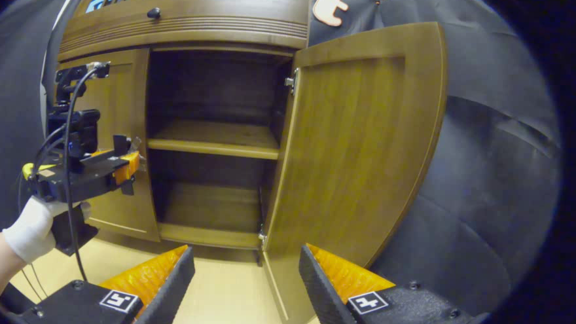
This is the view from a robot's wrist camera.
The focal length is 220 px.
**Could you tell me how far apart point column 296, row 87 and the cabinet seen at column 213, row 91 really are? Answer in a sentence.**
In the real scene, point column 296, row 87 and the cabinet seen at column 213, row 91 are separated by 42.7 cm, point to point.

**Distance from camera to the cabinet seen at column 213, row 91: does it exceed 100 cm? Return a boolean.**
false

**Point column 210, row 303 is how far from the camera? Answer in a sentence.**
The distance between the lens and point column 210, row 303 is 37.3 cm.

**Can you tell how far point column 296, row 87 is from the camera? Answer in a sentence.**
From where the picture was taken, point column 296, row 87 is about 33.5 cm away.

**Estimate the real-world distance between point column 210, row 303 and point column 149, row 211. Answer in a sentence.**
Between point column 210, row 303 and point column 149, row 211, the distance is 30.5 cm.

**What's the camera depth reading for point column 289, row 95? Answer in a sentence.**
Point column 289, row 95 appears at a camera distance of 37.0 cm.

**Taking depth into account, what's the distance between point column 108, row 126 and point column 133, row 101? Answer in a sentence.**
Taking depth into account, point column 108, row 126 and point column 133, row 101 are 8.7 cm apart.

